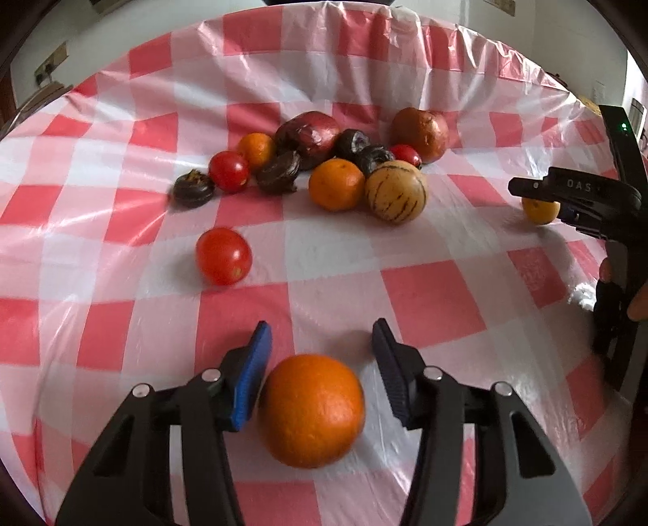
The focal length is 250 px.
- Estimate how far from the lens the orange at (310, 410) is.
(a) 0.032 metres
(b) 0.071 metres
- b
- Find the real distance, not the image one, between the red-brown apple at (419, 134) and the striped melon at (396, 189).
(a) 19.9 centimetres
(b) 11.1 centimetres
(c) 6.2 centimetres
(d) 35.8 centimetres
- b
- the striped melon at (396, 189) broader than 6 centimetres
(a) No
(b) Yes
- a
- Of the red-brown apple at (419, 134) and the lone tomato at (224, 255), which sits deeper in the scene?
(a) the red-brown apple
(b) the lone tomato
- a
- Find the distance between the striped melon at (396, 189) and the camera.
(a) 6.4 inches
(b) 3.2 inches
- a
